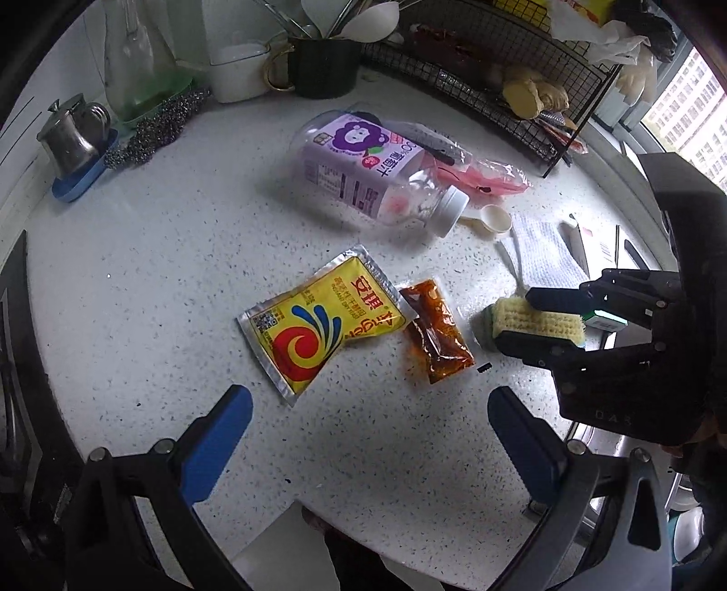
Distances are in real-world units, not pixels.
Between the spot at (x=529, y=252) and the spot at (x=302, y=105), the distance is 29.6 cm.
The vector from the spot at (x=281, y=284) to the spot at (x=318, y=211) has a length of 6.8 cm.
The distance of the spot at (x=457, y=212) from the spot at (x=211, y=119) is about 30.5 cm.
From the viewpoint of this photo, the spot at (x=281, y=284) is 18.5 cm away.
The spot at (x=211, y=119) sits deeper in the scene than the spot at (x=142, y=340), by 8.5 cm.
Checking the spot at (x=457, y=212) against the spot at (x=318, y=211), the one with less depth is the spot at (x=457, y=212).
